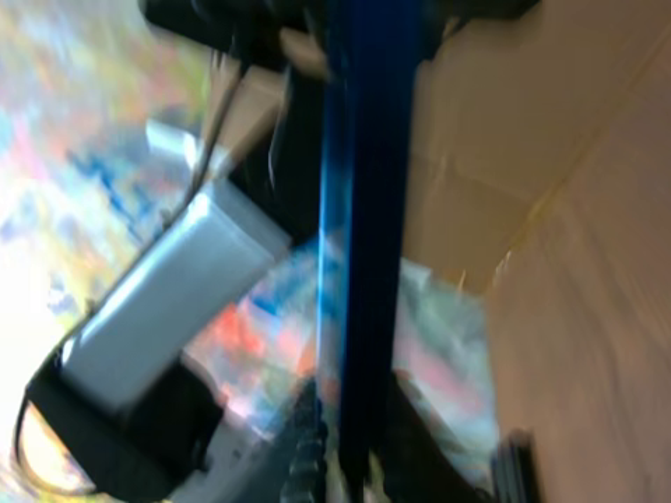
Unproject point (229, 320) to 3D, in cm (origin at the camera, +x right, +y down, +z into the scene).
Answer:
(-25.1, 16.5, 108.3)

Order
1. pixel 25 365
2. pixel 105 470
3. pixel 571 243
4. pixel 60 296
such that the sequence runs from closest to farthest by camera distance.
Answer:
pixel 105 470
pixel 571 243
pixel 60 296
pixel 25 365

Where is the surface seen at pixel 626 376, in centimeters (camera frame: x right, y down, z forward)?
(28.4, 12.2, 43.7)

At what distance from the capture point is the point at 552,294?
62.7cm

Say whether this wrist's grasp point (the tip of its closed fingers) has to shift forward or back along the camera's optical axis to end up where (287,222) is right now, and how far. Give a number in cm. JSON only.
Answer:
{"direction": "forward", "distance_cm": 13.1}

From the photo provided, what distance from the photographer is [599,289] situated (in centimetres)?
53.1

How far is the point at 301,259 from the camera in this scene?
95.2 cm

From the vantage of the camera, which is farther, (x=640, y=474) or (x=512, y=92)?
(x=512, y=92)

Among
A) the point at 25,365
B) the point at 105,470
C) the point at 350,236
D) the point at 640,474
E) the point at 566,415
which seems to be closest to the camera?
the point at 350,236

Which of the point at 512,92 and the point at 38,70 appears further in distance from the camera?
the point at 38,70

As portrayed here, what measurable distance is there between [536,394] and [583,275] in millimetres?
163

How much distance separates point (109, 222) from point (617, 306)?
956mm

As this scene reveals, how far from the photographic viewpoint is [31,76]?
2.798 ft

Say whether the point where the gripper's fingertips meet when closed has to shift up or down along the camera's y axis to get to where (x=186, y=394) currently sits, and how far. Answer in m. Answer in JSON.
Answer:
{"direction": "down", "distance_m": 0.075}

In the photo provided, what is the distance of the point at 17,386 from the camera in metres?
1.319

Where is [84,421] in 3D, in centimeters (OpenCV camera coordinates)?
(-15.9, 10.8, 28.6)

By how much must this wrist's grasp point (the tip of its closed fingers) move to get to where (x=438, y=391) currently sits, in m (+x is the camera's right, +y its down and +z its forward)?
(0.242, 0.297, 0.973)

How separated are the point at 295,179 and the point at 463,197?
62.5 cm

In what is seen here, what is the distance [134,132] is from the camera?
0.870m

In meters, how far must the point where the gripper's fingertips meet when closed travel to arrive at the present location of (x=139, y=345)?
0.217

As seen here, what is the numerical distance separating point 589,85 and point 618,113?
2.26 inches

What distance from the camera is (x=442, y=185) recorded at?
2.571 feet

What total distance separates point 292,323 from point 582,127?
696mm

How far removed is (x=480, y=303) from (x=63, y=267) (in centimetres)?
96.5

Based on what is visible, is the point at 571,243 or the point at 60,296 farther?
the point at 60,296

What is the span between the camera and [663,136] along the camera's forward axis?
0.522 m

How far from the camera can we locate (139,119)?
0.855 m
